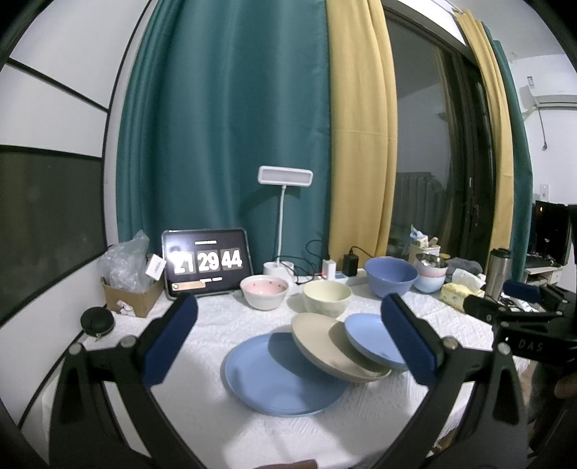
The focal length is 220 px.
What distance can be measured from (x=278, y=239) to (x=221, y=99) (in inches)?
18.15

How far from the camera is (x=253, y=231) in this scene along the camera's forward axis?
67.6cm

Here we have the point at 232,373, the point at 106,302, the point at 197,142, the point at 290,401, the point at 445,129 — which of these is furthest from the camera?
the point at 445,129

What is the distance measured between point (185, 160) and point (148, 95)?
26.2 centimetres

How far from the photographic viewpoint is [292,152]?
2.066 ft

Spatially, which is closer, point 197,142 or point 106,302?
point 106,302

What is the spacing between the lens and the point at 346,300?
17.93 inches

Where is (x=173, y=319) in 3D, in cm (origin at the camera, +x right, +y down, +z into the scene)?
(-5.0, 3.8, 8.3)

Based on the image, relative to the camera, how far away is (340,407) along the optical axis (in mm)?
236

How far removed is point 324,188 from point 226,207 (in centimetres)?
31.5

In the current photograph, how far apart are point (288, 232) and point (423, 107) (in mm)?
1387

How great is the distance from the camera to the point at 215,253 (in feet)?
1.908

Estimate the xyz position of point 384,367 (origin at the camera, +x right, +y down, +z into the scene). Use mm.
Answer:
(159, 219, 288)

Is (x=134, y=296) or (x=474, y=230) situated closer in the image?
(x=134, y=296)

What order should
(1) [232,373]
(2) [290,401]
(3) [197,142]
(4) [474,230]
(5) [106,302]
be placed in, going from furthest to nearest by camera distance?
(4) [474,230] → (3) [197,142] → (5) [106,302] → (1) [232,373] → (2) [290,401]

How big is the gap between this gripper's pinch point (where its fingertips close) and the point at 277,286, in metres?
0.456

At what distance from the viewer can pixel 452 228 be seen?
1.171m

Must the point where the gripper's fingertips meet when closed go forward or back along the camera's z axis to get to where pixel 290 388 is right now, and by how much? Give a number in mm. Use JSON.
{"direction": "forward", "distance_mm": 144}

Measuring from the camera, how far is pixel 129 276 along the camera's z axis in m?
0.380

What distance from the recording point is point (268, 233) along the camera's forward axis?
66.8 cm

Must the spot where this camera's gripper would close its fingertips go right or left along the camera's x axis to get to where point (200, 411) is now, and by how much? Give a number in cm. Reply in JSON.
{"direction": "left", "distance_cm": 11.7}

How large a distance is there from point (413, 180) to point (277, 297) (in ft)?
4.239

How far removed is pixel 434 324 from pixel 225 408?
1.582ft

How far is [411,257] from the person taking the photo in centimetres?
73.1

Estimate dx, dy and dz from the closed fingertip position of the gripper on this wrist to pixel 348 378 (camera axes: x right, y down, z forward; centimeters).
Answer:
(8.3, 16.0, 11.2)

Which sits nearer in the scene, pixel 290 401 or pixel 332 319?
pixel 290 401

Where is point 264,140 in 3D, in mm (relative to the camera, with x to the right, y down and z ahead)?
(-66, -269, 601)
